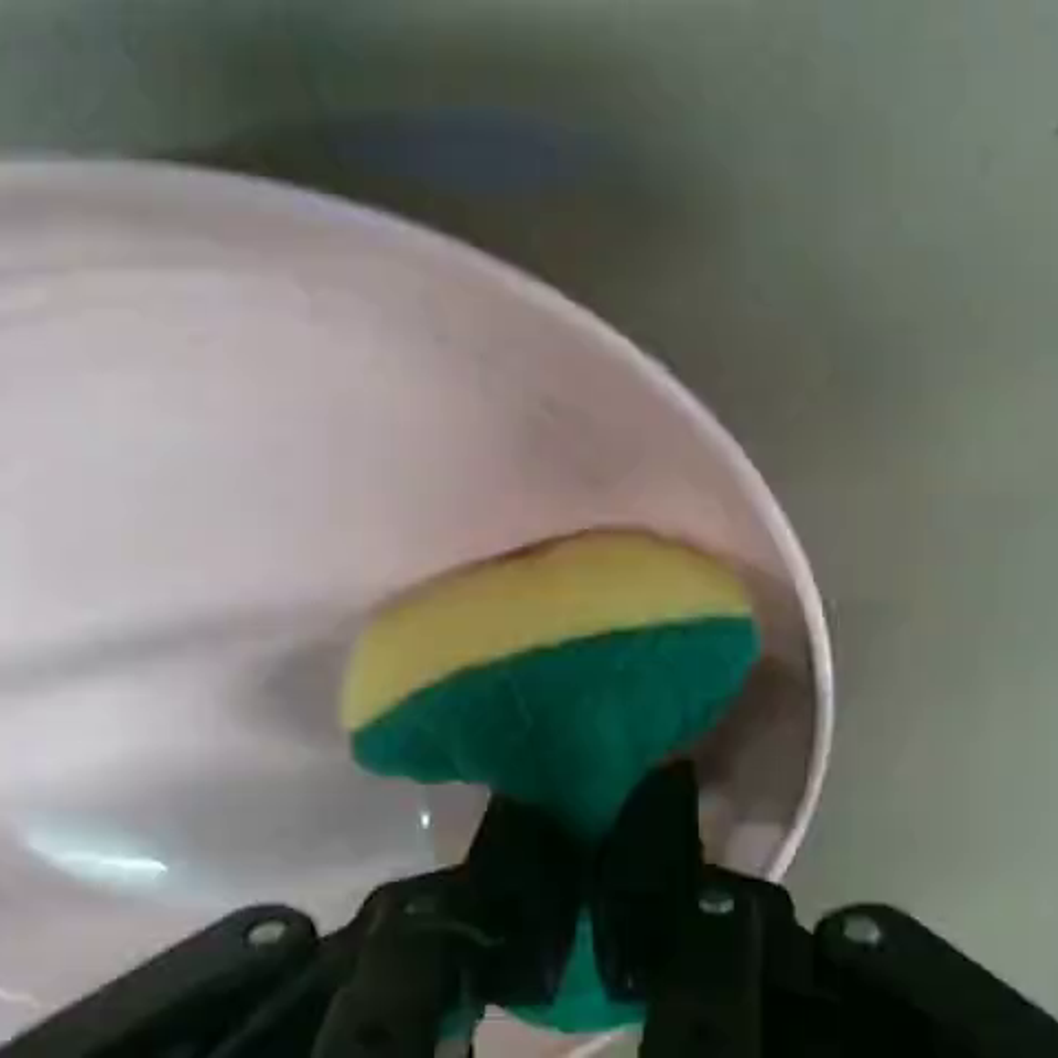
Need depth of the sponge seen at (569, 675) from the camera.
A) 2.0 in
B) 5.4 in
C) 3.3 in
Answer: B) 5.4 in
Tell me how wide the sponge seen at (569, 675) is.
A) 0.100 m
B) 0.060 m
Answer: B) 0.060 m
